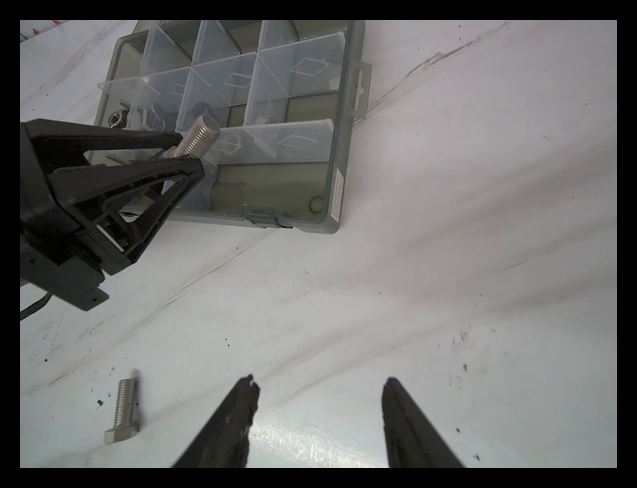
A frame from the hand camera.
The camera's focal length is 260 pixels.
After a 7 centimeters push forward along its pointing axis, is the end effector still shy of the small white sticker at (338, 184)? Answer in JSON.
{"value": true}
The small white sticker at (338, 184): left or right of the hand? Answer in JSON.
{"value": "right"}
